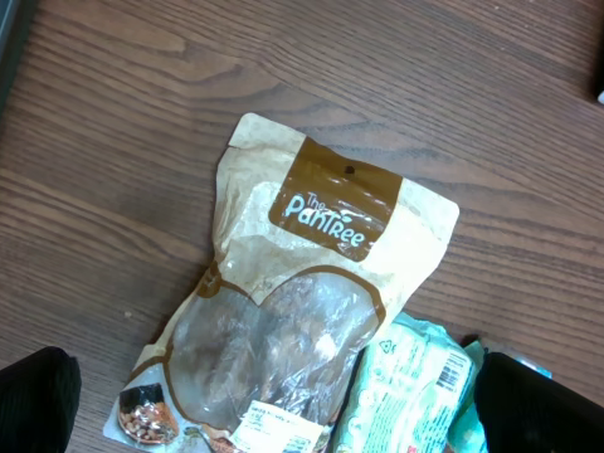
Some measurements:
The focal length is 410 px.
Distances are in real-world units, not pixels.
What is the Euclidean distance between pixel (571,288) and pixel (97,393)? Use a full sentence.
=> Taking depth into account, pixel (571,288) and pixel (97,393) are 34.7 centimeters apart.
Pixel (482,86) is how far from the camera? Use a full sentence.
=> The photo places pixel (482,86) at a depth of 29.5 centimeters.
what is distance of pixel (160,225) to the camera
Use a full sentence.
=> Measured from the camera, pixel (160,225) is 26.6 centimeters away.
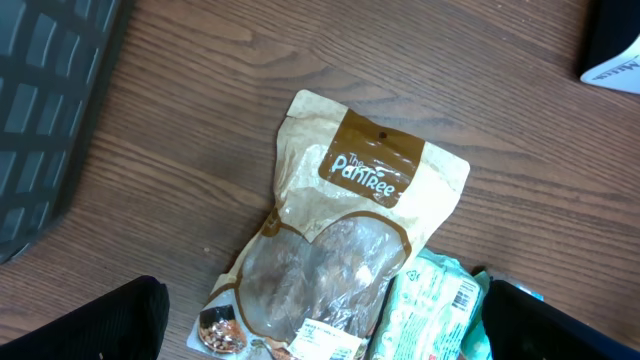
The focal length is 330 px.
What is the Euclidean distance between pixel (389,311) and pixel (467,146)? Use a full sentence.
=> Taking depth into account, pixel (389,311) and pixel (467,146) are 15.8 centimeters apart.
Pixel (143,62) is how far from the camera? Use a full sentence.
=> The photo places pixel (143,62) at a depth of 26.2 centimeters.
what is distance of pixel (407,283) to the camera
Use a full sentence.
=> Measured from the camera, pixel (407,283) is 27.0 centimeters away.
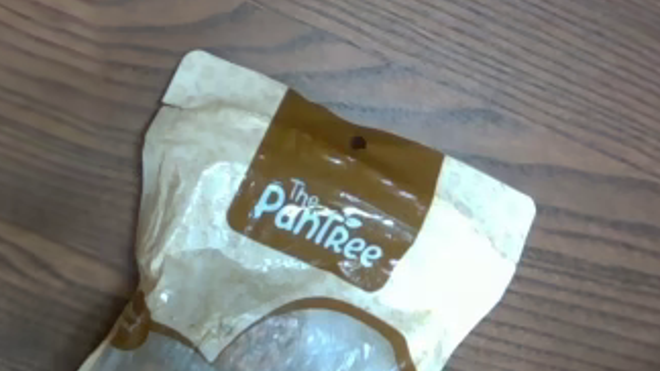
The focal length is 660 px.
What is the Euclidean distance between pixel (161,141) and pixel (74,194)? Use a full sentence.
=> Taking depth into account, pixel (161,141) and pixel (74,194) are 4.6 centimeters apart.
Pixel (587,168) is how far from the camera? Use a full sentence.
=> The photo places pixel (587,168) at a depth of 31.1 centimeters.
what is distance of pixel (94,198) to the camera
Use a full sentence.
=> Measured from the camera, pixel (94,198) is 26.2 centimeters away.
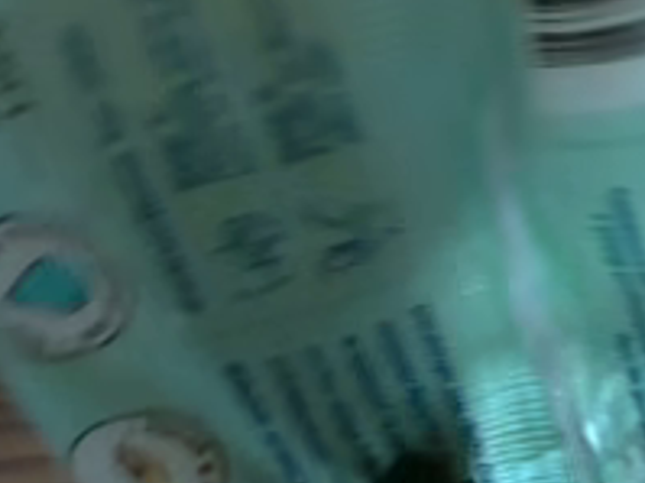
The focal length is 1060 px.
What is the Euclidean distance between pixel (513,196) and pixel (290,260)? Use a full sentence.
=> Taking depth into account, pixel (513,196) and pixel (290,260) are 2.1 centimeters apart.
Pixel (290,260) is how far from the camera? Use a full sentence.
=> The photo places pixel (290,260) at a depth of 10.0 centimeters.
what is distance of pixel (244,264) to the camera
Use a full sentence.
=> Measured from the camera, pixel (244,264) is 10.1 centimeters away.
